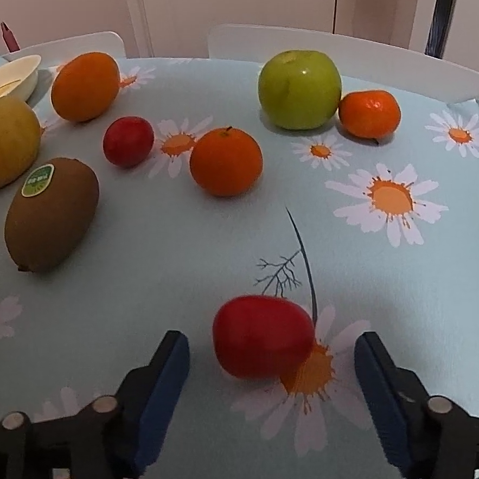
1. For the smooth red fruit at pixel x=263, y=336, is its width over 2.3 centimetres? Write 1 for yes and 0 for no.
1
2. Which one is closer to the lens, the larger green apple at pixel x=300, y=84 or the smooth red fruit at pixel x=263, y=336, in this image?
The smooth red fruit is closer to the camera.
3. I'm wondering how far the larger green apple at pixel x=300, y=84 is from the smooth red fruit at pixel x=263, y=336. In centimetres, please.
Roughly 13.9 centimetres.
